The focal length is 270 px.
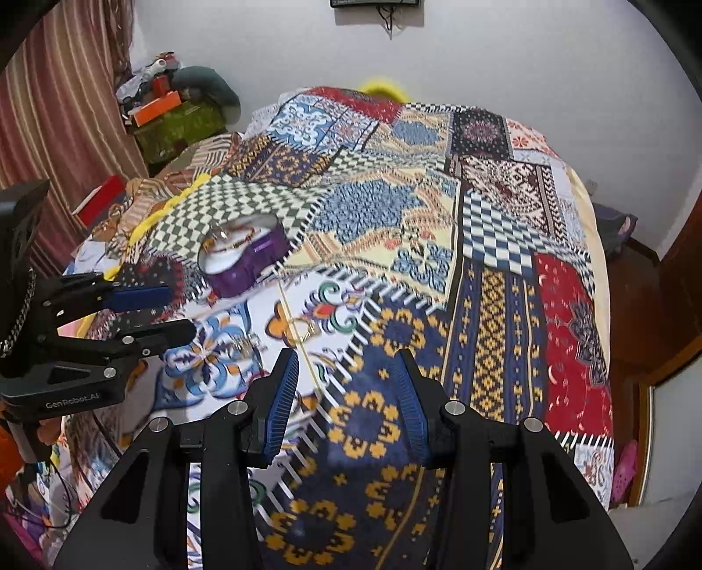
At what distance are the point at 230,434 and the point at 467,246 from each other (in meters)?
0.26

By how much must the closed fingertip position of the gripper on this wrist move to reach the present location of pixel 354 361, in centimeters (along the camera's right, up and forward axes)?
(0.7, -0.9, 4.2)

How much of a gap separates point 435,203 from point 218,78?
61.80 inches

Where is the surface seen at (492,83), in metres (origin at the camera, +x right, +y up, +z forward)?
(0.677, 0.926, 0.809)

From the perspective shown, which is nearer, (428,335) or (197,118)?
(428,335)

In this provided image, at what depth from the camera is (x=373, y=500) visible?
106 millimetres

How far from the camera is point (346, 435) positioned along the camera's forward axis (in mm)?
137

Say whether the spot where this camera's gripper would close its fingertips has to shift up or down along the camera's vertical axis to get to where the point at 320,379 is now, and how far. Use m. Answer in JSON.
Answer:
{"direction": "down", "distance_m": 0.019}

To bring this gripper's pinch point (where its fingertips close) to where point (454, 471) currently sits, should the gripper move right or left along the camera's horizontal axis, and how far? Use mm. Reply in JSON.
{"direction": "right", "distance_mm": 26}

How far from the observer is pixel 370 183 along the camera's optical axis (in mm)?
346

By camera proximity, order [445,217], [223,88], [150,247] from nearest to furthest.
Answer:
[445,217]
[150,247]
[223,88]

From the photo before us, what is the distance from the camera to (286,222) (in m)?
0.31

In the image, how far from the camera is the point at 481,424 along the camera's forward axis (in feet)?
0.22

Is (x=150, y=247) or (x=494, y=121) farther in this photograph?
(x=494, y=121)

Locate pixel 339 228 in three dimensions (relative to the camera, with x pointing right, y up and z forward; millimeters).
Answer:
(-3, 68, 292)

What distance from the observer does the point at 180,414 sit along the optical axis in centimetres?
14.1

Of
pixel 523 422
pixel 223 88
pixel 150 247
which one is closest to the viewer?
pixel 523 422

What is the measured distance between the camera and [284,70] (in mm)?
1073

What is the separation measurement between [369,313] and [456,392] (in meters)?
0.09

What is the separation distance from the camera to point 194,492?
0.324 ft

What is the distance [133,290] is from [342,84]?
139.7cm

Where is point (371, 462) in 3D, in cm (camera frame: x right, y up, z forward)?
(1.6, -9.3, 12.5)

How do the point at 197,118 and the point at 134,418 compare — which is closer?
the point at 134,418

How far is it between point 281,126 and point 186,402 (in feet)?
1.72

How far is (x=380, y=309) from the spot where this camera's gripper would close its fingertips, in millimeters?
80

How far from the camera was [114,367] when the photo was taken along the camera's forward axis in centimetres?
9.8

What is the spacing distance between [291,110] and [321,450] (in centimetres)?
61.1
